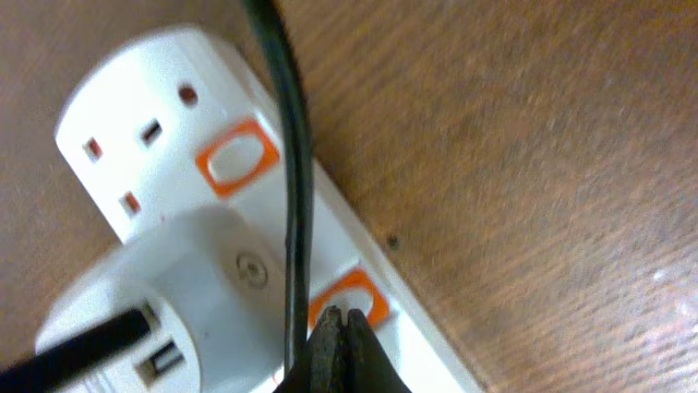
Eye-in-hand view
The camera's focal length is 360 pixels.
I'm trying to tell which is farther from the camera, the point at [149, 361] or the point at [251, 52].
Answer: point at [251, 52]
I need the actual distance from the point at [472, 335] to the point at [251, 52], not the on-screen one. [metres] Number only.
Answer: 0.120
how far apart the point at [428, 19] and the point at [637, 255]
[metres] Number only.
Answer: 0.091
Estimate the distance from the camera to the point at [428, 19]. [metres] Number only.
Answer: 0.105
